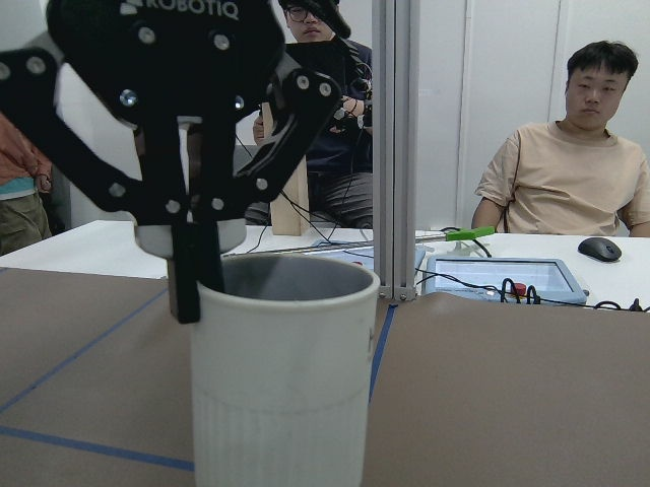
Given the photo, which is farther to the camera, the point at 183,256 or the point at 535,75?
the point at 535,75

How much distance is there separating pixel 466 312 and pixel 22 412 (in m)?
0.58

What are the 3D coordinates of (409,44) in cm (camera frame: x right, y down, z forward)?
(10.9, -25.9, 61.5)

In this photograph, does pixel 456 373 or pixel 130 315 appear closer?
pixel 456 373

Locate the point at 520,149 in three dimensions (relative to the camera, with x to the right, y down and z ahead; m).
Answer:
(0.689, -0.328, 1.666)

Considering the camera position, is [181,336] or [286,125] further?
[181,336]

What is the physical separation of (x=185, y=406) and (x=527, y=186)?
143.7 centimetres

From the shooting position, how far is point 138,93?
0.554 feet

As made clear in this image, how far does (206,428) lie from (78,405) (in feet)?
1.36

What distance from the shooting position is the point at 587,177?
5.078 feet

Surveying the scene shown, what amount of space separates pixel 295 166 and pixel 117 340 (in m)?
0.57

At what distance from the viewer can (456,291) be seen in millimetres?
938

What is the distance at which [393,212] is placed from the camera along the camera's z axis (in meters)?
0.69

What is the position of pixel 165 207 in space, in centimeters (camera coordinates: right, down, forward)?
(-6.3, -1.3, 18.3)

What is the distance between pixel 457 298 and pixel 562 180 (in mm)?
1051

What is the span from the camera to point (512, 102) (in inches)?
93.28

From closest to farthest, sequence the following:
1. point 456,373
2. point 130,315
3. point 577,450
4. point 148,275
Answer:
point 577,450 → point 456,373 → point 130,315 → point 148,275

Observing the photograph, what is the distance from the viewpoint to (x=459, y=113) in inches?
95.94

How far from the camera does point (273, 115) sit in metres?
0.21

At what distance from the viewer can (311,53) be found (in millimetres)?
1257

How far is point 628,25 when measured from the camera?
2161mm

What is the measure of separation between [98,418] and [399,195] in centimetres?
46.9

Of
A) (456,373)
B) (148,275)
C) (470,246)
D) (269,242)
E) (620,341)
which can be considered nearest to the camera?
(456,373)
